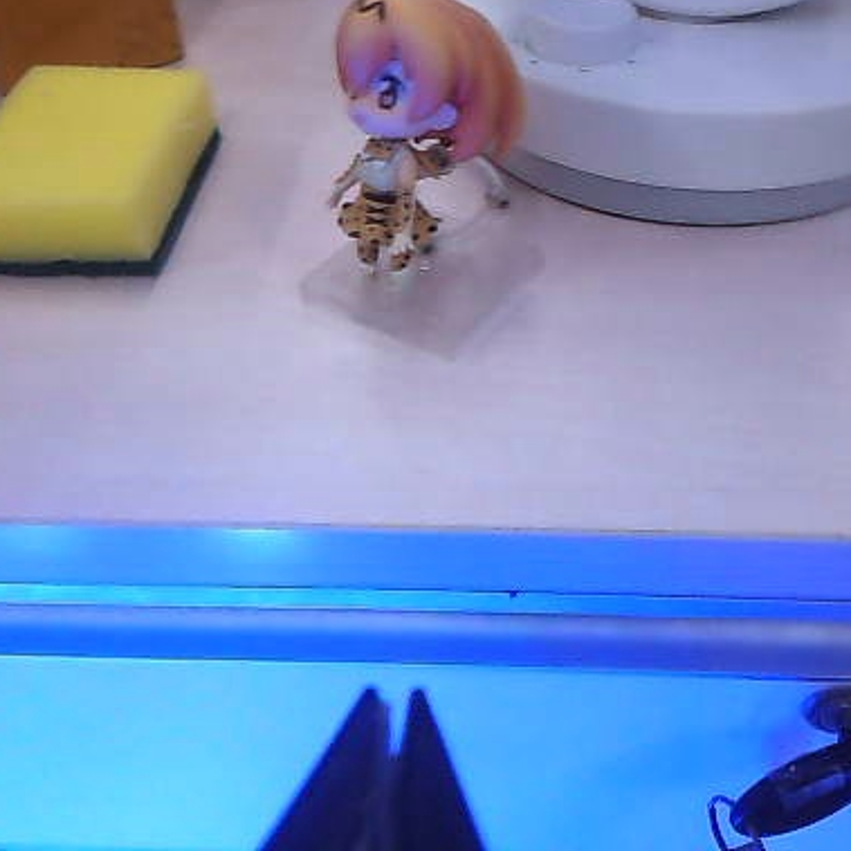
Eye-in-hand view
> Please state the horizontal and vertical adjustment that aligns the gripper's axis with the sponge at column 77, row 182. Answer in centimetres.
Left by 13.1 centimetres, down by 5.9 centimetres
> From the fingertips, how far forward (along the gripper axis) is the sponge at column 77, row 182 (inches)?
Approximately 9.6 inches
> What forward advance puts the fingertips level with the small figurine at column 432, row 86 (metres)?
Approximately 0.214 metres
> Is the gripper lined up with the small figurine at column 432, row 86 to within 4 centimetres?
Yes
